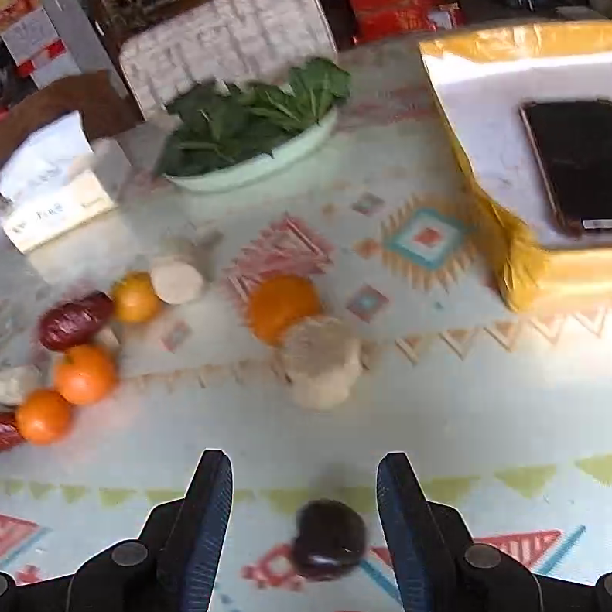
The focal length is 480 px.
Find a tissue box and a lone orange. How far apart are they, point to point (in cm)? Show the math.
Tissue box: at (55, 200), depth ≈ 43.2 cm
Lone orange: at (281, 306), depth ≈ 21.8 cm
Gap across the image ≈ 27.9 cm
Depth gap = 43.2 - 21.8 = 21.4 cm
Total distance = √(gap across the image² + depth gap²) = √(27.9² + 21.4²) = 35.2 cm
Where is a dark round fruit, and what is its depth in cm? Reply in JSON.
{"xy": [330, 538], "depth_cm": 14.5}
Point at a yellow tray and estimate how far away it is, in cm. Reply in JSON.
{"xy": [524, 263], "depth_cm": 17.3}
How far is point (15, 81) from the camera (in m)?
2.22
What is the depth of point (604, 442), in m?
0.15
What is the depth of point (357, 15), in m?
1.76
